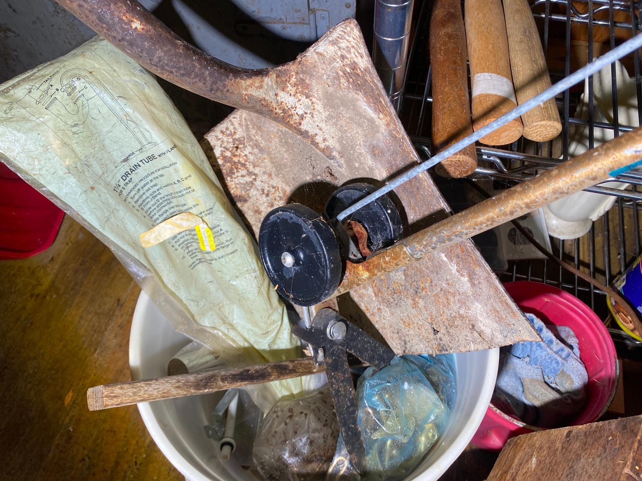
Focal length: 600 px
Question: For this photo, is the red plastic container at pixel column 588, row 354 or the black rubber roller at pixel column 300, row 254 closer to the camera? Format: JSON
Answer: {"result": "black rubber roller"}

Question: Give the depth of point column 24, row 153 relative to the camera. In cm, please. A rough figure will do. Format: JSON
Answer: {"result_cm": 45}

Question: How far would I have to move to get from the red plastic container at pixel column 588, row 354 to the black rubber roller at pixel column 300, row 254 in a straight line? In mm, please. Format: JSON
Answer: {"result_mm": 370}

